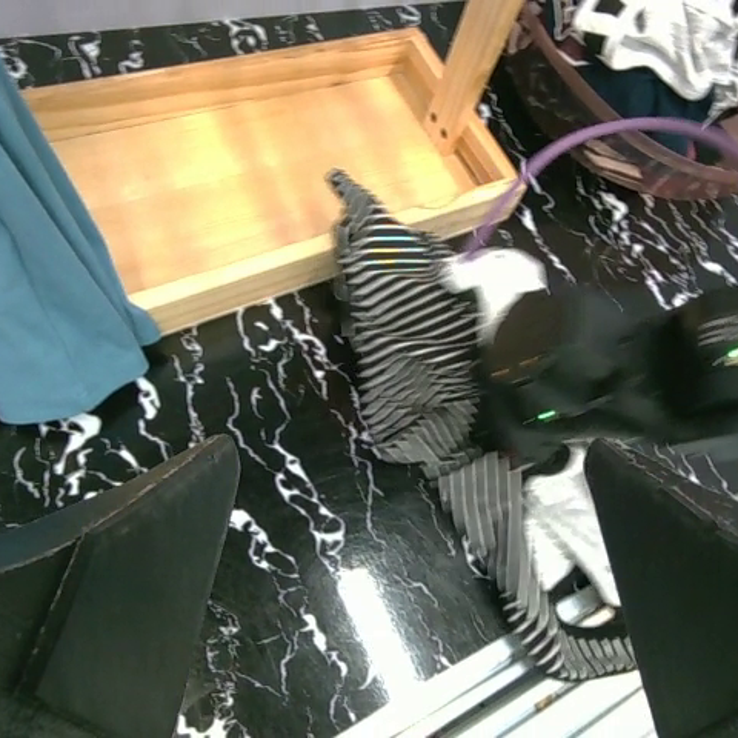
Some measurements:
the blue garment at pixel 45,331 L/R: left
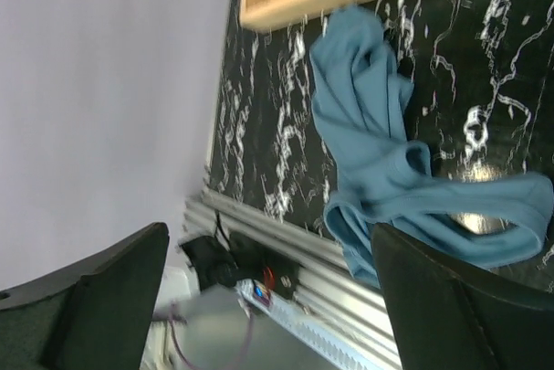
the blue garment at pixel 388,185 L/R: right
